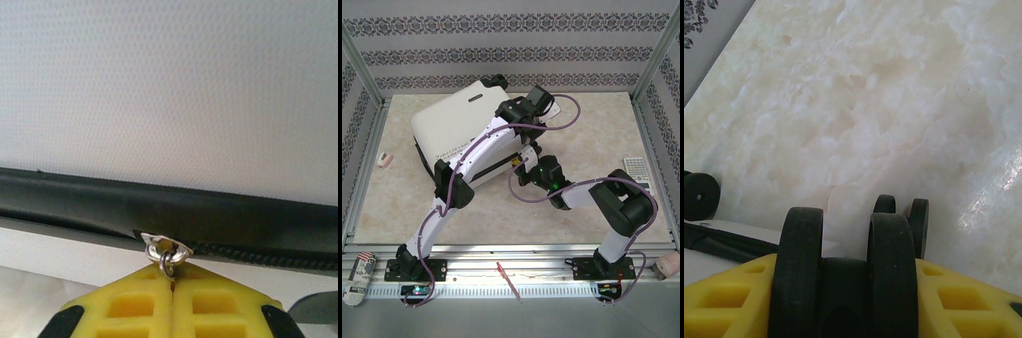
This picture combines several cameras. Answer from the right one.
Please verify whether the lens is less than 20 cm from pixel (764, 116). nope
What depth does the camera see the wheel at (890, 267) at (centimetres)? 7.4 cm
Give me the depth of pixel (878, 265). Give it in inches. 2.9 in
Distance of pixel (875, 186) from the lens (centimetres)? 28.4 cm
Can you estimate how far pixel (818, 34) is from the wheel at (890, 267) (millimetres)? 321 mm
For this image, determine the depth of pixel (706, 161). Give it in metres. 0.355 m
